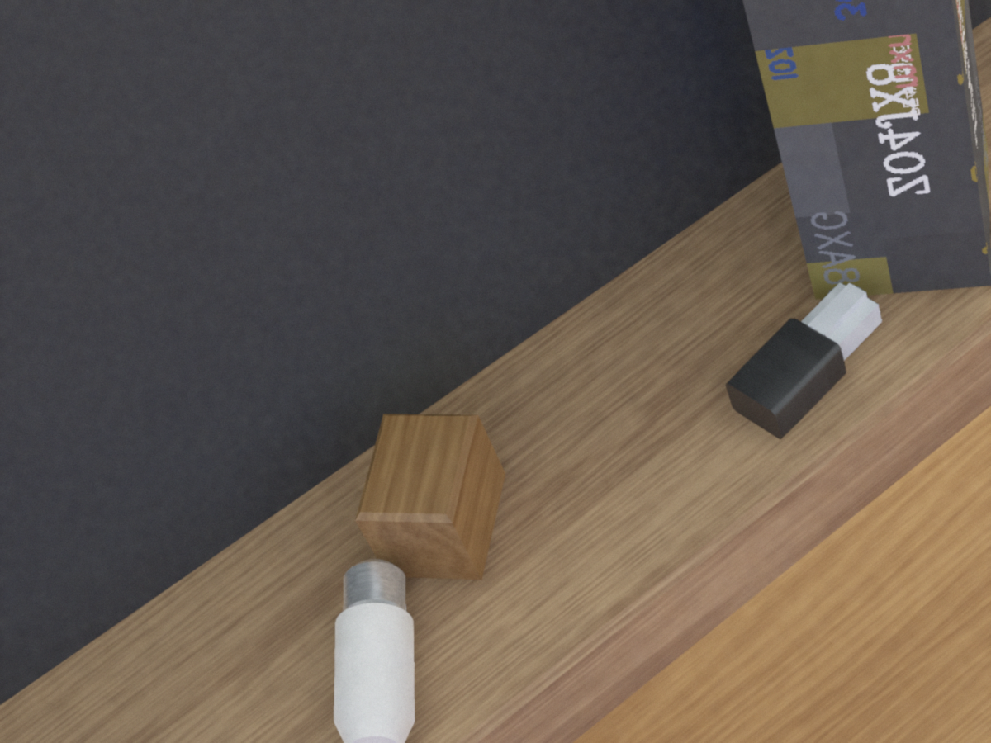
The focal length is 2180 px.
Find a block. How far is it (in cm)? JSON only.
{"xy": [432, 495], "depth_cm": 48.0}
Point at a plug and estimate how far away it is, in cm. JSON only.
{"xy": [803, 361], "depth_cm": 49.5}
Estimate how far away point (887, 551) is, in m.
1.266
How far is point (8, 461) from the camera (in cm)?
46.6
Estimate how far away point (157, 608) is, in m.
0.516
